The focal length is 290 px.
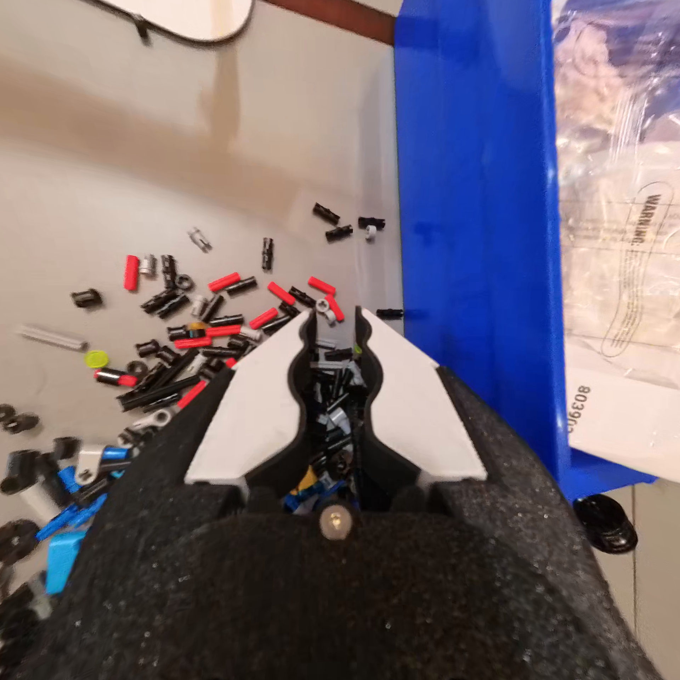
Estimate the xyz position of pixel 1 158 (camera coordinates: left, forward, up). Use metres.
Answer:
(0.146, 0.123, 0.078)

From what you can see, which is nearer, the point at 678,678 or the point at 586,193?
the point at 586,193

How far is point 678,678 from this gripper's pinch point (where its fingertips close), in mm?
427

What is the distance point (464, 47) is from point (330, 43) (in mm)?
100

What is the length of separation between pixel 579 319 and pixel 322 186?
0.15m

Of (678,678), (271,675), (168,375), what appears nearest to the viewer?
(271,675)

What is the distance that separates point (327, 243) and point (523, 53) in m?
0.10

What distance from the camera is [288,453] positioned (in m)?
0.07

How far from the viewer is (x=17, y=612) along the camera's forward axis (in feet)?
0.38

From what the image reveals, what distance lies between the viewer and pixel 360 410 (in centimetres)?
16.0

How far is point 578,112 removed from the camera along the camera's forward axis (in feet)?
0.38

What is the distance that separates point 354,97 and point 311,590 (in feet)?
0.74

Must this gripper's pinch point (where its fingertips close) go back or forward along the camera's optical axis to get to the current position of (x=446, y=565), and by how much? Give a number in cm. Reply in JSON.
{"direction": "back", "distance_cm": 10.6}

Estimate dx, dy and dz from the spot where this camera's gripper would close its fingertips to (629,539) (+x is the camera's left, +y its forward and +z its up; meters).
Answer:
(-0.190, 0.034, -0.145)

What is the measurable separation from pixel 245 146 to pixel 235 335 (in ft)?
0.34

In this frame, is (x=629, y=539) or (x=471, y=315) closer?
(x=471, y=315)

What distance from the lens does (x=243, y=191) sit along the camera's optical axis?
0.15 metres

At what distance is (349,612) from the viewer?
4.1 cm

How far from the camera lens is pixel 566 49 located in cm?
11.5

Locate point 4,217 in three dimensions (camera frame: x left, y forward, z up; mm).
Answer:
(144, 123, 53)

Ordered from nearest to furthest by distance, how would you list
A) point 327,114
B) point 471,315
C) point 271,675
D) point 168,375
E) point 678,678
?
point 271,675, point 471,315, point 168,375, point 327,114, point 678,678

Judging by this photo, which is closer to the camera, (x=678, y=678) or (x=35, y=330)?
(x=35, y=330)

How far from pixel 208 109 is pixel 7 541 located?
216 millimetres

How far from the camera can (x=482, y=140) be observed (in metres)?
0.10

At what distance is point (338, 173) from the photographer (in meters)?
0.17

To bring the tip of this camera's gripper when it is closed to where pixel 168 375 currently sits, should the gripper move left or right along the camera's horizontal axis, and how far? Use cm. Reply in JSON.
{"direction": "left", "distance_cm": 8.1}

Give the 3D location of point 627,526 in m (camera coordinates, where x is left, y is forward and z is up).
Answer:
(-0.189, 0.187, -0.122)
